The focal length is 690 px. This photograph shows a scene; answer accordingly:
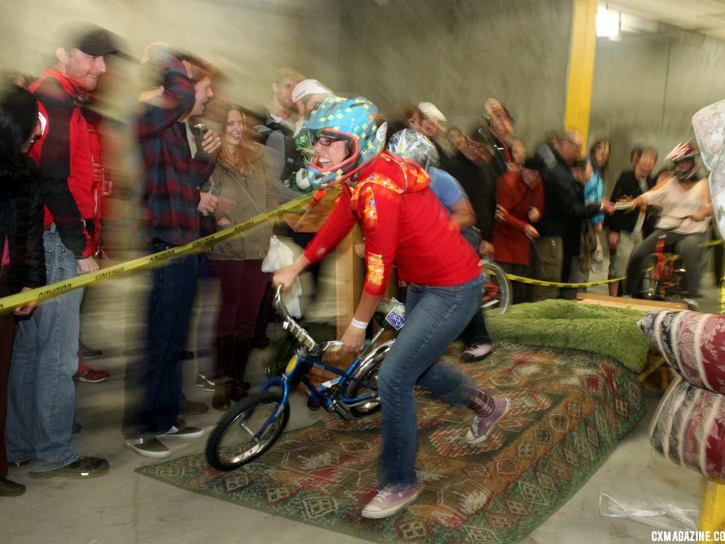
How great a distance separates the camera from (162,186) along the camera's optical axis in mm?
2934

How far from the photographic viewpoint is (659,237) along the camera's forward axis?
5.54 meters

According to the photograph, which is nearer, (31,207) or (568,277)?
(31,207)

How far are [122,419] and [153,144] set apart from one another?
139 cm

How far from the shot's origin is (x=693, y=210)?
5.23 metres

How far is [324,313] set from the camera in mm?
4023

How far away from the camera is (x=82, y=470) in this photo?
2.79 meters

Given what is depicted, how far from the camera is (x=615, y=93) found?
329 inches

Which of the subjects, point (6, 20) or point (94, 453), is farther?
point (94, 453)

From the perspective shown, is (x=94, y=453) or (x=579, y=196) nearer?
(x=94, y=453)

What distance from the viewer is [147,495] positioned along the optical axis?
264cm

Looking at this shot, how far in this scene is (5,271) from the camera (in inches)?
102

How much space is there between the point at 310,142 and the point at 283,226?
1737mm

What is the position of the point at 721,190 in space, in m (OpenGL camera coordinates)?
(0.97, 0.22, -1.87)

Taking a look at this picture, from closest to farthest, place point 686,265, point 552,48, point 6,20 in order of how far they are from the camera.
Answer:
point 6,20 < point 686,265 < point 552,48

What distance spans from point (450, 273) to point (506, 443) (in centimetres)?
91

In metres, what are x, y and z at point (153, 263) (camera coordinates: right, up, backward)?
(-0.89, 0.04, -2.93)

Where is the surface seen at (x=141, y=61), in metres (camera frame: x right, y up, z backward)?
(-0.95, 0.90, -2.95)

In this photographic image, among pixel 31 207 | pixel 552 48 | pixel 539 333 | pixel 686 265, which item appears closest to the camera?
pixel 31 207

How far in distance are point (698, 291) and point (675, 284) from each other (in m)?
0.18

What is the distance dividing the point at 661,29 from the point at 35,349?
846 cm

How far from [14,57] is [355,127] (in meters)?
1.17

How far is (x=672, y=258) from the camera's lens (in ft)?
18.1
